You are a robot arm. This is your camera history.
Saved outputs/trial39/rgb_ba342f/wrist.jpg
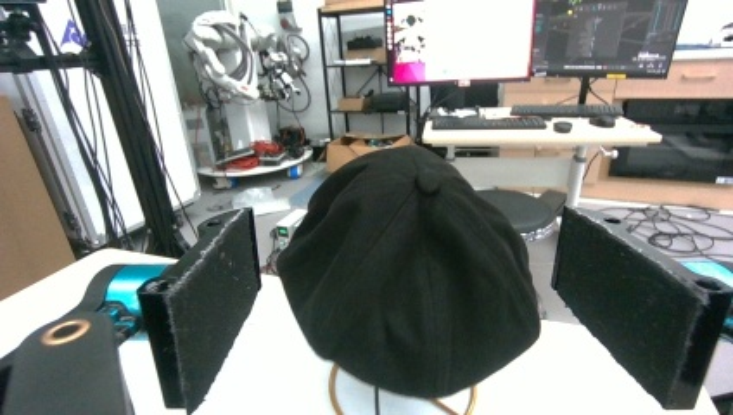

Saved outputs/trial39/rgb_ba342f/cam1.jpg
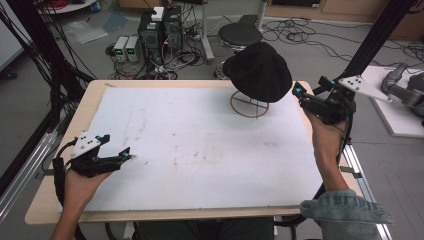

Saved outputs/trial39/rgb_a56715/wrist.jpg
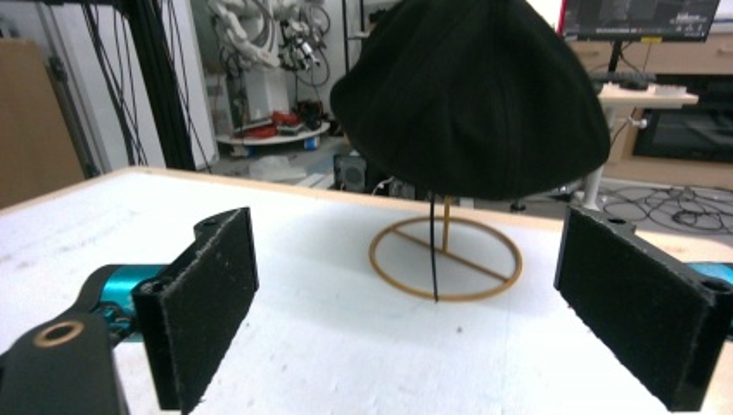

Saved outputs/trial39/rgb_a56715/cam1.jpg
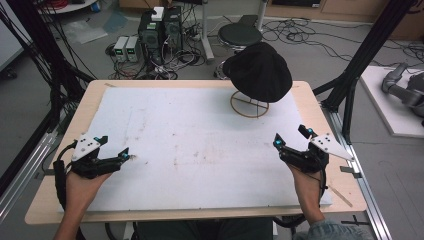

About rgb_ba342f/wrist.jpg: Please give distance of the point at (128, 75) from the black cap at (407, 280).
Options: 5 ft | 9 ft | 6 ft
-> 5 ft
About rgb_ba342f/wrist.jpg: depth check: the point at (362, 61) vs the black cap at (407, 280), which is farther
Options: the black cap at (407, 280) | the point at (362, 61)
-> the point at (362, 61)
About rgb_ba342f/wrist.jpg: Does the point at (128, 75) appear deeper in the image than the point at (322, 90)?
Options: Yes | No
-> No
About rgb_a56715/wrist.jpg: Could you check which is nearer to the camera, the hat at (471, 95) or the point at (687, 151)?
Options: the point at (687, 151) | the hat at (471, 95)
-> the hat at (471, 95)
